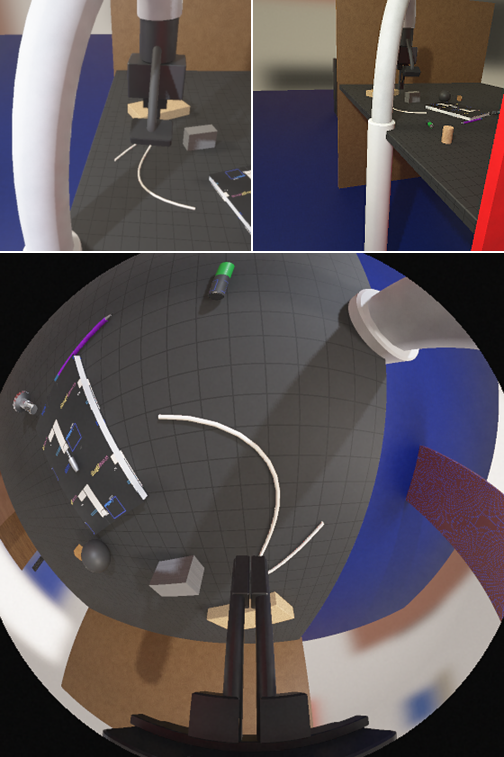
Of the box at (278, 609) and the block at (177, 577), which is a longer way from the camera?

The box is further.

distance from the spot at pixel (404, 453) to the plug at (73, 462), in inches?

About 62.3 inches.

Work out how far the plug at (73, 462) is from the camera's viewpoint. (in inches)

Its depth is about 4.9 inches.

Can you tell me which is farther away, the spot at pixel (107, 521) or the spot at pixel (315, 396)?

My answer is the spot at pixel (107, 521).

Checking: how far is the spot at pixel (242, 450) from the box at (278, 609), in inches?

About 10.4 inches, straight-line.

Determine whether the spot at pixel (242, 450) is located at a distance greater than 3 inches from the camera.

Yes

